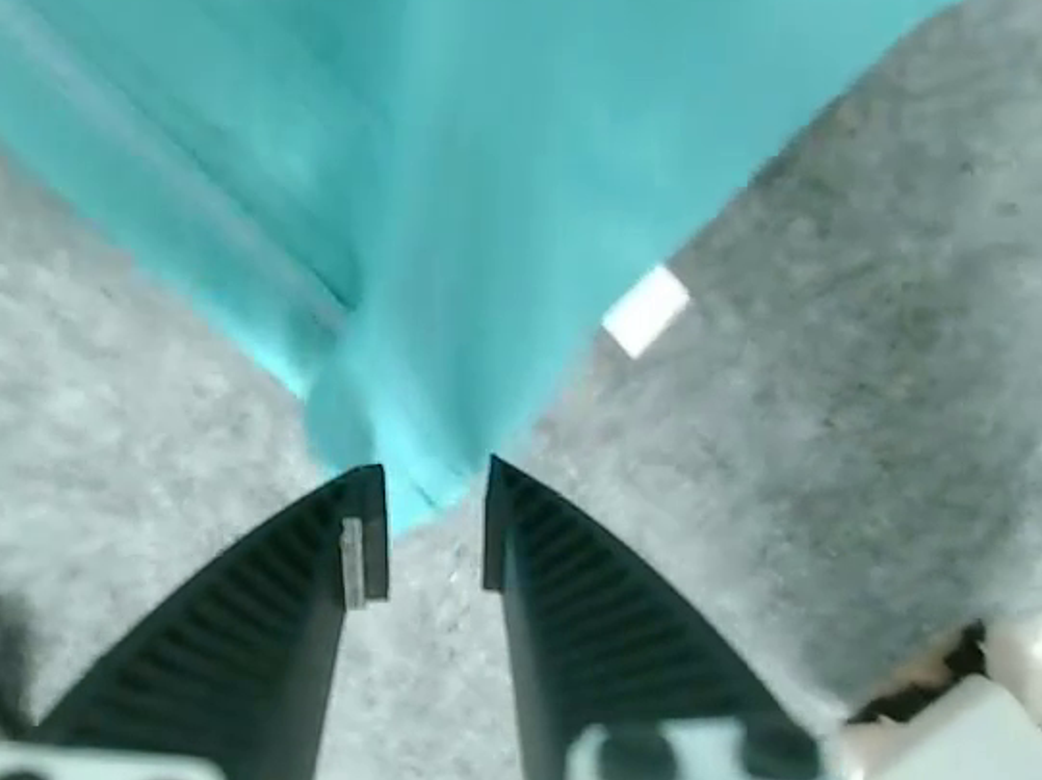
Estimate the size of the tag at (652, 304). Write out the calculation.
Actual size ≈ 1.6 cm
Edge pixels: (617, 340), (678, 279)
Size in the image = √((678 − 617)² + (340 − 279)²) = 86 px
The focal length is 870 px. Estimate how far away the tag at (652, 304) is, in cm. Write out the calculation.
Depth = focal length × actual size ÷ size in the image = 870 × 1.6 ÷ 86 = 16.2 cm
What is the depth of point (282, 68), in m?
0.13
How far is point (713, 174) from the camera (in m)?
0.14
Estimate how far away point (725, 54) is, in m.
0.13
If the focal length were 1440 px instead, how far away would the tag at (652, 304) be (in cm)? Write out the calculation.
Depth = focal length × actual size ÷ size in the image = 1440 × 1.6 ÷ 86 = 26.8 cm
